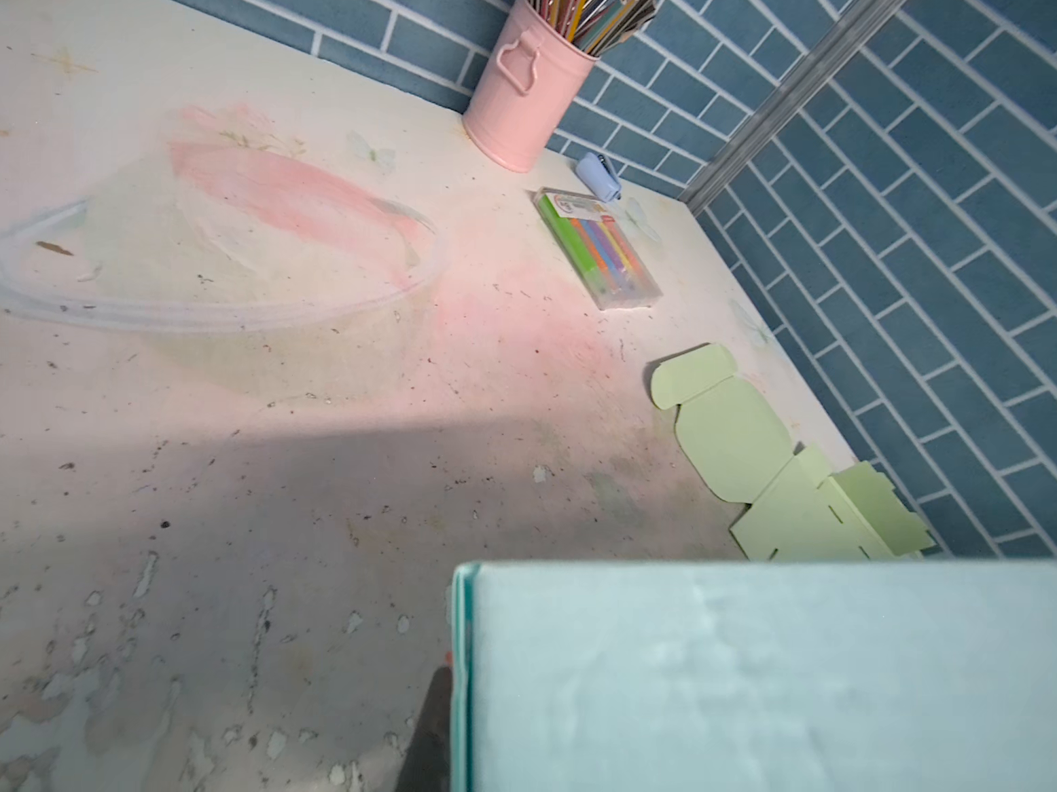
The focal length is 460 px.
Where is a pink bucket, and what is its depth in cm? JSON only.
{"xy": [534, 74], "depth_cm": 43.2}
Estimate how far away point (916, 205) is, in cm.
59.0
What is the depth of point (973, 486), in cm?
56.0
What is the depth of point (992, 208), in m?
0.54
